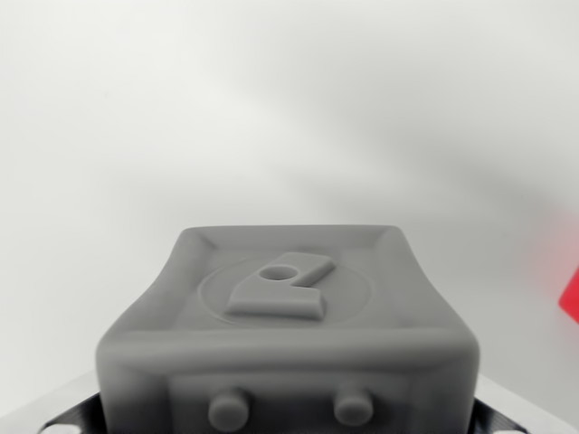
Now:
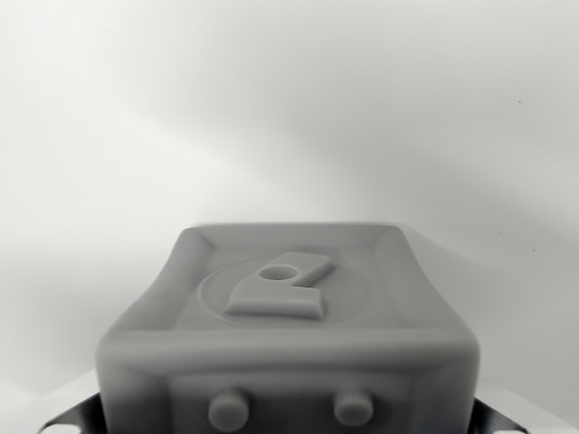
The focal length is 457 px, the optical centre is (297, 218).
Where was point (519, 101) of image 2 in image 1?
[411, 97]
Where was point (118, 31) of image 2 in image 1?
[206, 61]
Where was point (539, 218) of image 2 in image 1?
[425, 159]
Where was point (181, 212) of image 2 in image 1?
[235, 155]
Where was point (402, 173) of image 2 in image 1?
[352, 134]
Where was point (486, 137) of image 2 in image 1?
[395, 116]
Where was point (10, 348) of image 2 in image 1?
[138, 234]
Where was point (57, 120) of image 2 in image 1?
[173, 106]
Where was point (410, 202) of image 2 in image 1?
[357, 150]
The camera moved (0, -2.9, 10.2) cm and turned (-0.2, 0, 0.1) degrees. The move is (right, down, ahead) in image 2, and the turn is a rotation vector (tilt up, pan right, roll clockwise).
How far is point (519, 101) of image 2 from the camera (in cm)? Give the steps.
Same point in image 1: (411, 97)
Lens distortion: small
Without the rotation = (411, 97) rotated by (0.2, 0, -0.1) degrees = (411, 95)
Disparity in x = 411 − 519 = -108 px
Pixels from centre = 411 − 297 = 114 px
Depth = (focal length × move right − pixels from centre × move ahead) ÷ disparity = (457 × 0 − 114 × 10.2) ÷ (-108) = (0 − 1162.8) ÷ (-108) = -1162.8 ÷ (-108) = 10.8 cm
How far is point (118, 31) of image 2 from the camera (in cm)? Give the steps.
Same point in image 1: (206, 61)
Lens distortion: small
Without the rotation = (206, 61) rotated by (0.2, 0, -0.1) degrees = (206, 59)
Disparity in x = 206 − 118 = 88 px
Pixels from centre = 206 − 297 = -91 px
Depth = (focal length × move right − pixels from centre × move ahead) ÷ disparity = (457 × 0 − (-91) × 10.2) ÷ 88 = (0 − (-928.2)) ÷ 88 = 928.2 ÷ 88 = 10.5 cm
